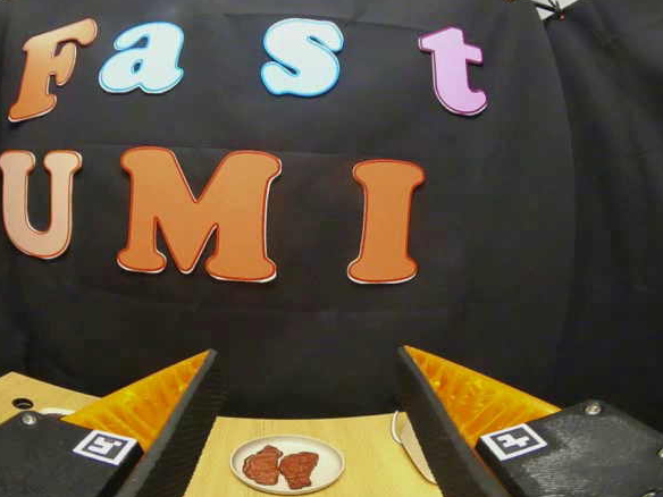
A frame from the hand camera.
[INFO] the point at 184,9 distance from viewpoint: 68.2 cm
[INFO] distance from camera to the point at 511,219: 84.7 cm
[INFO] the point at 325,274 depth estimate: 79.7 cm
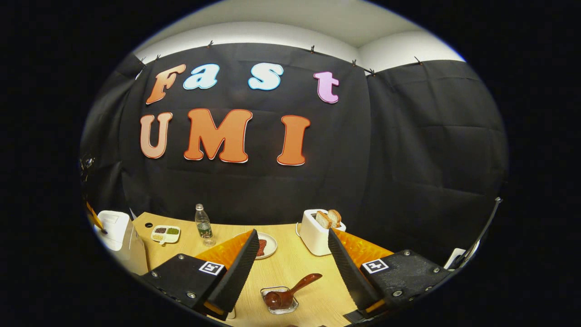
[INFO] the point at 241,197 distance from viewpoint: 74.7 cm
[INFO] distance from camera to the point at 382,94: 82.8 cm
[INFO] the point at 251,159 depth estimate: 73.6 cm
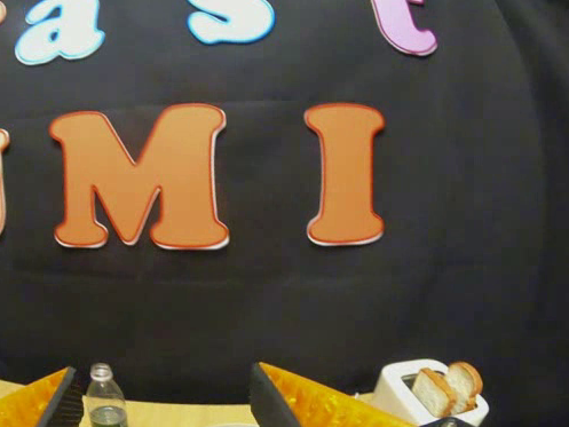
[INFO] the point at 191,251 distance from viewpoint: 69.6 cm
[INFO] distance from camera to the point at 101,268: 67.7 cm
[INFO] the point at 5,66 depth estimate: 60.7 cm
